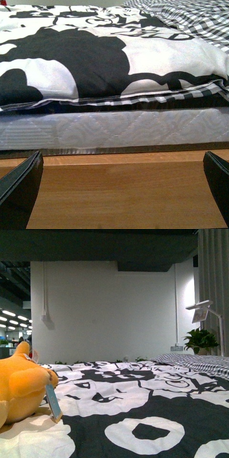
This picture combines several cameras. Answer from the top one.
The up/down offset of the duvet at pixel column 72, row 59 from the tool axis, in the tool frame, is 1.1 cm up.
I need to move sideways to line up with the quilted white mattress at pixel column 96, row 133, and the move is 2.0 cm left.
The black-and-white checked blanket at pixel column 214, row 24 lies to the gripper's right.
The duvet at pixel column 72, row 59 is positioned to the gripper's left.
